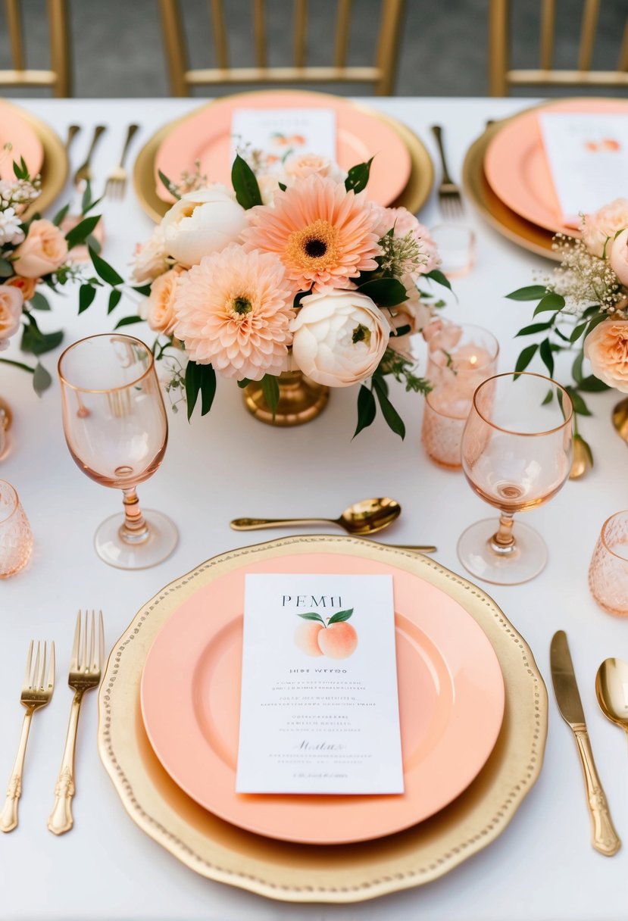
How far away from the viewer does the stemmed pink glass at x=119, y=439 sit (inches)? about 44.5 inches
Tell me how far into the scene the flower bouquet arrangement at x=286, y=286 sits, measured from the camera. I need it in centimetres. about 109.4 centimetres
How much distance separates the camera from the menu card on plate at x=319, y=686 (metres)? about 1.045 metres
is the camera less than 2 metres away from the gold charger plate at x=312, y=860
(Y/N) Y
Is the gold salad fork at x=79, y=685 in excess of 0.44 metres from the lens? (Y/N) Y
